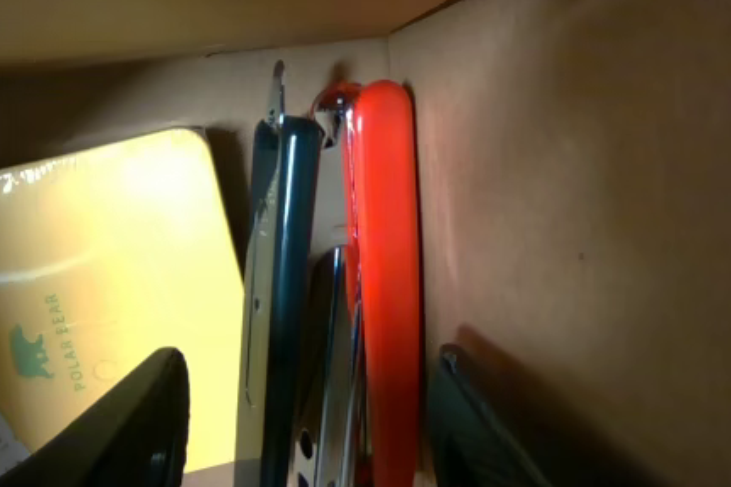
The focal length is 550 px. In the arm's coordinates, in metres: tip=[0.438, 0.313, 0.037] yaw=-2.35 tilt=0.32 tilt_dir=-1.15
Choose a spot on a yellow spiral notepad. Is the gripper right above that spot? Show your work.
Yellow spiral notepad: pixel (72, 250)
Going straight down, the gripper lands at: (289, 342)
Offset right in the picture ≈ -0.047 m
Offset up in the picture ≈ 0.018 m
Picture right, in the arm's axes = (cos(yaw), sin(yaw)) = (cos(-2.35), sin(-2.35)) = (-0.703, -0.711)
Picture up, in the arm's axes = (-sin(yaw), cos(yaw)) = (0.711, -0.703)
Move = offset right × picture right + offset up × picture up = -0.047 × (-0.703, -0.711) + 0.018 × (0.711, -0.703) = (0.046, 0.021) m
New position = tip + move = (0.438, 0.313) + (0.046, 0.021) = (0.484, 0.334) m
Distance to move = √(0.046² + 0.021²) = 0.051 m
Lined up (within 0.02 m)? 0.051 ≥ 0.02, so no
